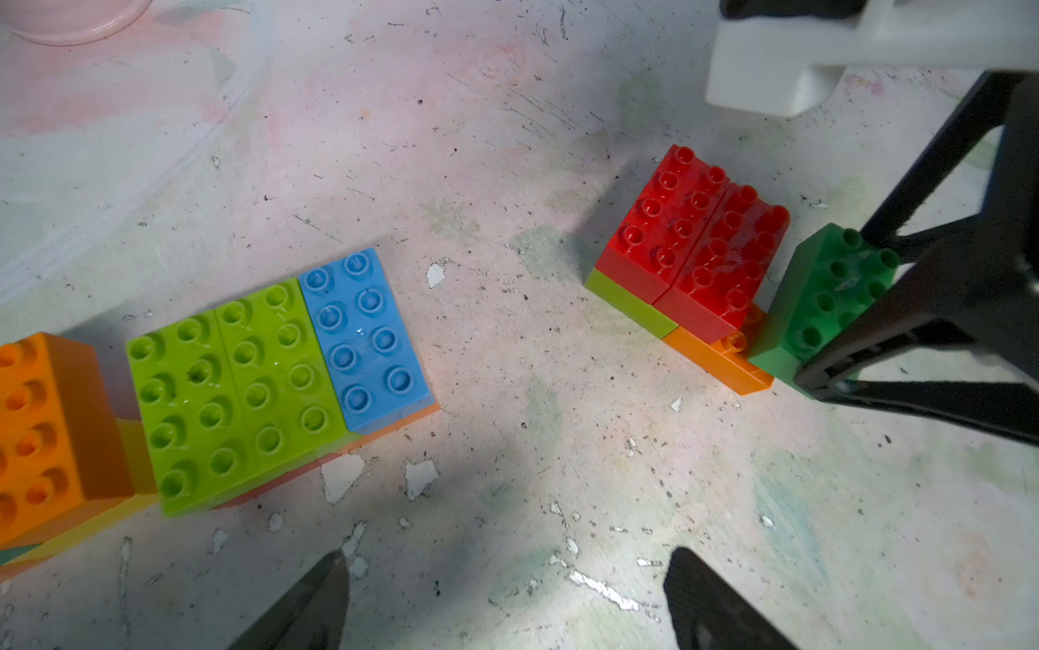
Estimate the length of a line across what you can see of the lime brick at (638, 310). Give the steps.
Actual size ≈ 4.8 cm
Endpoints: (588, 275), (670, 332)
Apparent size = √((670 − 588)² + (332 − 275)²) = 100 px
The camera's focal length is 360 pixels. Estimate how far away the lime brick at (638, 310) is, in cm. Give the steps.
Distance = focal length × actual size / apparent size = 360 × 4.8 / 100 = 17.3 cm
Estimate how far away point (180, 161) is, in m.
0.197
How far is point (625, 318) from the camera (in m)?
0.188
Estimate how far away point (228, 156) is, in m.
0.199
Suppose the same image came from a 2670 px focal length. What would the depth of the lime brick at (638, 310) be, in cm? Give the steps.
Distance = focal length × actual size / apparent size = 2670 × 4.8 / 100 = 128.2 cm
